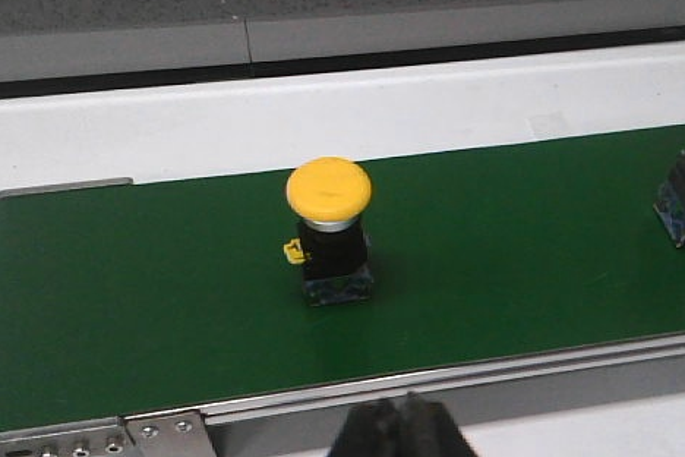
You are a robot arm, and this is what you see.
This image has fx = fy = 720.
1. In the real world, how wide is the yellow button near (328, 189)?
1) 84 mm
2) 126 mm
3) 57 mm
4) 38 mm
4
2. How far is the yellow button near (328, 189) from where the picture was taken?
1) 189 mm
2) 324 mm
2
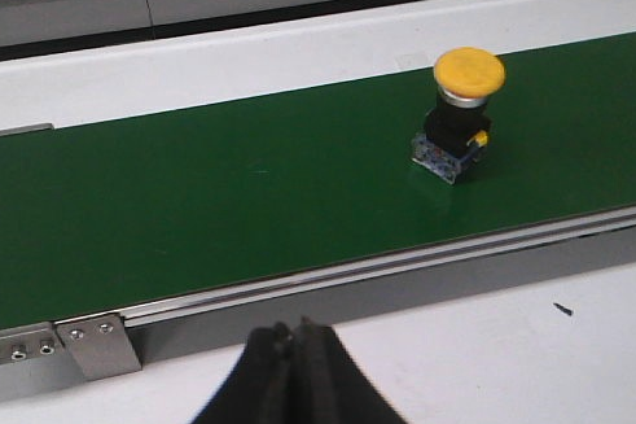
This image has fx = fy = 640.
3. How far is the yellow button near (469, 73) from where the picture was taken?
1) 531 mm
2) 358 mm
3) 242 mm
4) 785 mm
2
